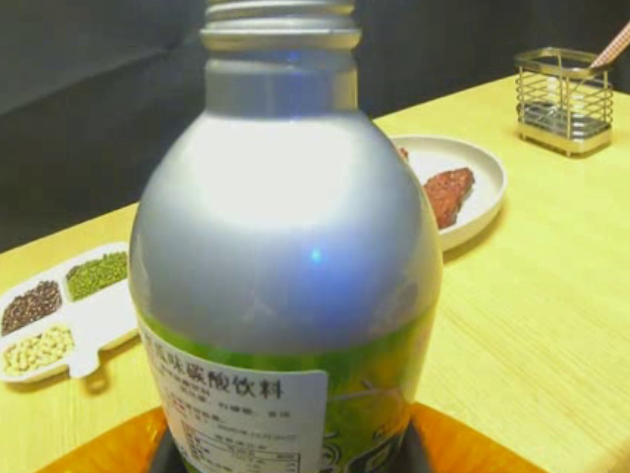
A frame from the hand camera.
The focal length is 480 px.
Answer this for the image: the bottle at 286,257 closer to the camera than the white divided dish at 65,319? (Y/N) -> Y
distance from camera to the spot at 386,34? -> around 662mm
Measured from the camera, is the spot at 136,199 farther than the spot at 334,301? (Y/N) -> Y
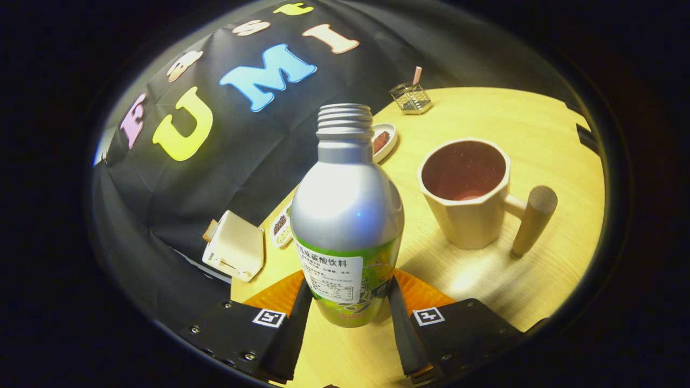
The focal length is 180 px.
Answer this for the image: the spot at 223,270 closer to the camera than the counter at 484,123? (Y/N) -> N
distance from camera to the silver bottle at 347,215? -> around 74mm
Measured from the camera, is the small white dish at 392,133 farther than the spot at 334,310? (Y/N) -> Y
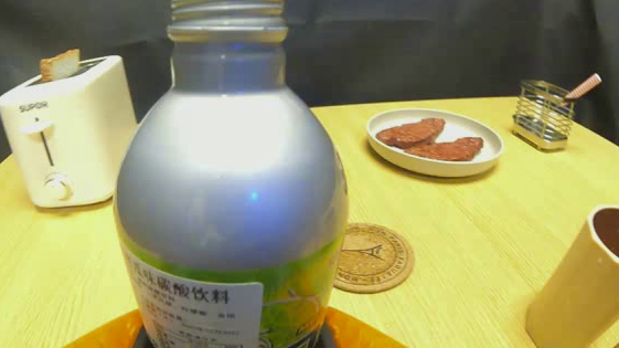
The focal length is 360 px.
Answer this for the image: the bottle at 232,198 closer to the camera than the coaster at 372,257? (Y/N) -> Y
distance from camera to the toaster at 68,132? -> around 303mm
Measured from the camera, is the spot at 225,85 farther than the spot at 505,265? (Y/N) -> N
